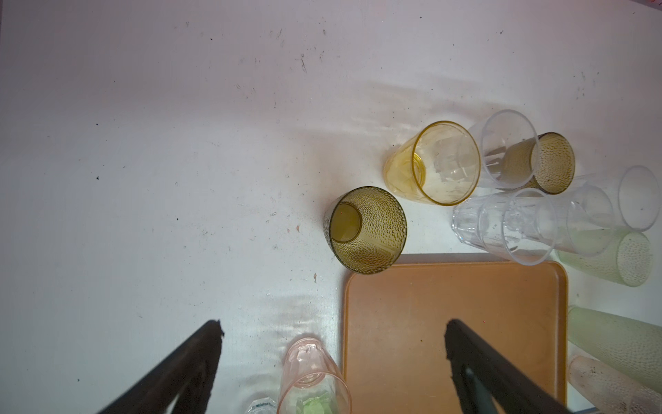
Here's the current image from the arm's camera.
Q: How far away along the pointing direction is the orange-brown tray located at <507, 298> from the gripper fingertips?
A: About 197 millimeters.
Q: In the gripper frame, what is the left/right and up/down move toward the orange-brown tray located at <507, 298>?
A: Right 276 millimeters / down 199 millimeters.
